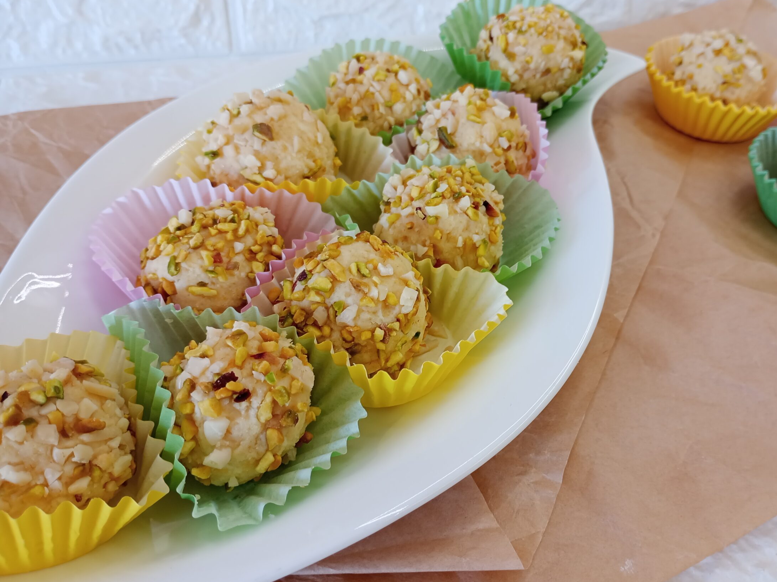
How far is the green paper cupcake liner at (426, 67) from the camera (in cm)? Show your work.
Edges: (285, 89), (464, 82)
True size ≈ 6.7 cm
Size in the image = sqrt((464 - 285)^2 + (89 - 82)^2) = 179 px
Focal length ≈ 740 px
Depth = focal length * true size / size in the image = 740 * 6.7 / 179 = 27.7 cm
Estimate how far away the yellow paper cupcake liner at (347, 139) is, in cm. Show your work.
Edges: (193, 133), (391, 167)
True size ≈ 6.7 cm
Size in the image = sqrt((391 - 193)^2 + (167 - 133)^2) = 201 px
Depth = focal length * true size / size in the image = 740 * 6.7 / 201 = 24.7 cm
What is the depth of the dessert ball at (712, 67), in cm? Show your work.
Edges: (671, 72), (764, 72)
True size ≈ 3.8 cm
Size in the image = 764 - 671 = 93 px
Depth = focal length * true size / size in the image = 740 * 3.8 / 93 = 30.2 cm
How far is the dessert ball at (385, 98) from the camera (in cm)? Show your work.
Edges: (325, 93), (430, 93)
True size ≈ 3.8 cm
Size in the image = 430 - 325 = 105 px
Depth = focal length * true size / size in the image = 740 * 3.8 / 105 = 26.8 cm
